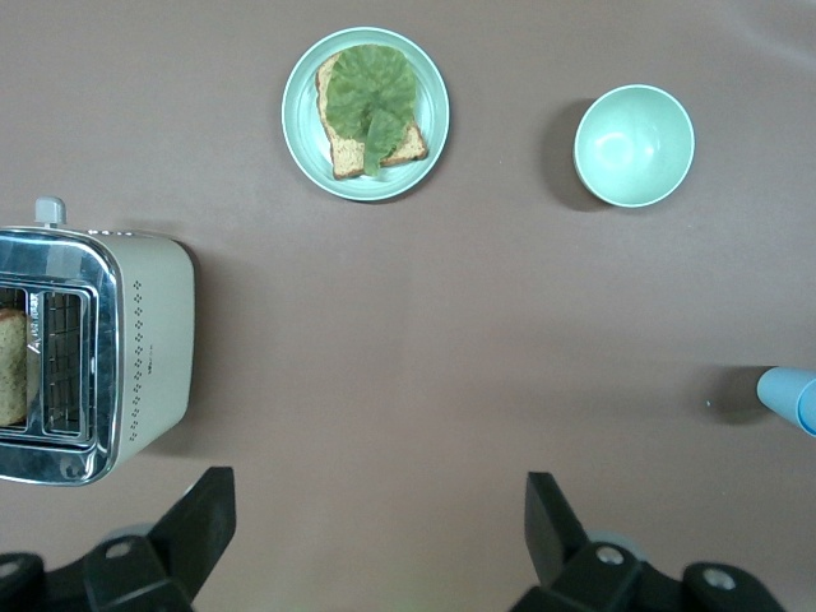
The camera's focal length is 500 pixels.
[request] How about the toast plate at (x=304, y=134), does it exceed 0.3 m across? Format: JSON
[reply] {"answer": false}
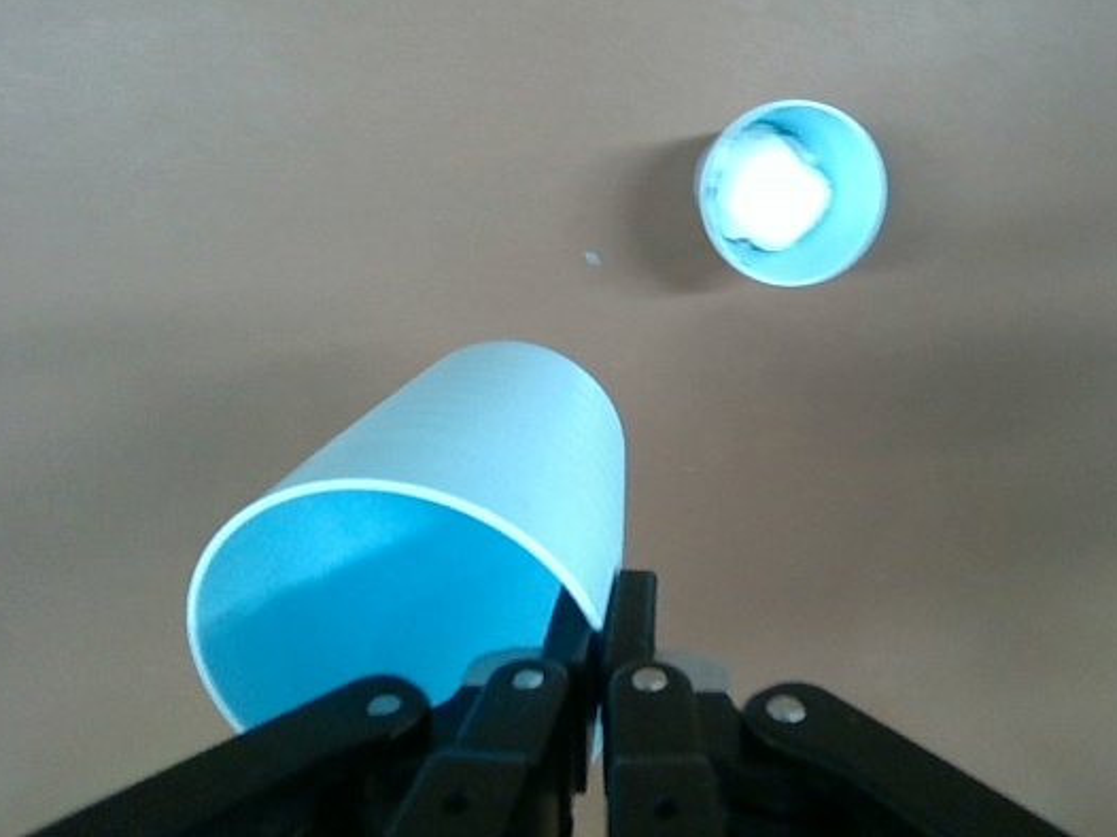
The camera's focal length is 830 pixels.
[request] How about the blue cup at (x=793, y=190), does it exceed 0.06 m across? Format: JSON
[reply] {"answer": true}
